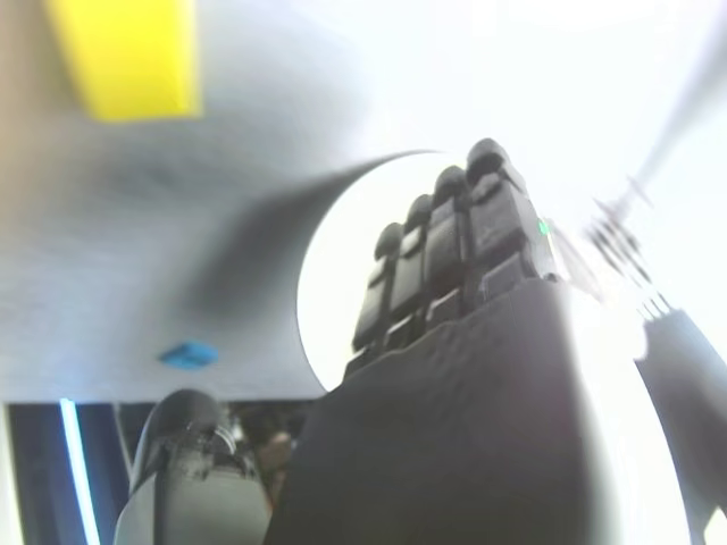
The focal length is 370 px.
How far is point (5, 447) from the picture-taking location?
392mm

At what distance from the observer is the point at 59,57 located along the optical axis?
10.8cm

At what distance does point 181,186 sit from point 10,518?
456 mm

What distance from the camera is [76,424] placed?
0.477 m

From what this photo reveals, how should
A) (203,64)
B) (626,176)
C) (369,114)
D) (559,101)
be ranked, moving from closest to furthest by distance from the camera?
(203,64) < (369,114) < (559,101) < (626,176)

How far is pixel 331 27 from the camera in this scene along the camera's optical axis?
0.138 metres

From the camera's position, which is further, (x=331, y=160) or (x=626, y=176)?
(x=626, y=176)

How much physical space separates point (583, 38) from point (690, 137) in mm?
280

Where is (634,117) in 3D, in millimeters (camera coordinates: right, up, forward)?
(213, 150, 321)

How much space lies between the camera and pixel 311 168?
19.5cm

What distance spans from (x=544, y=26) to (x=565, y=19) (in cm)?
1.3

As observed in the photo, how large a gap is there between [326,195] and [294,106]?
66mm

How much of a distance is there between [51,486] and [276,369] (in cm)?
28.2

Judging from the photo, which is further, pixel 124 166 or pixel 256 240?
pixel 256 240

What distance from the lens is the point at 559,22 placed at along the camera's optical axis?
19.0 centimetres

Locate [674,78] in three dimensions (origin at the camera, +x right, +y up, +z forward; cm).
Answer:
(23.0, 17.1, 29.6)

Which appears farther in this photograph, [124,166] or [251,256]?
[251,256]

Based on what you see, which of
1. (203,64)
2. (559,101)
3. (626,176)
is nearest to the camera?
(203,64)

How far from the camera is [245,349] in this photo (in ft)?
1.185

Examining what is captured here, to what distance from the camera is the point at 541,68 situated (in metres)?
0.215

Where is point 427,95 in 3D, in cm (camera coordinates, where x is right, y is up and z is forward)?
(2.0, 9.9, 19.0)

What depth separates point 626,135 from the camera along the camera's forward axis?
0.345 meters

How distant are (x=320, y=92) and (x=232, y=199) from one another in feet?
0.227
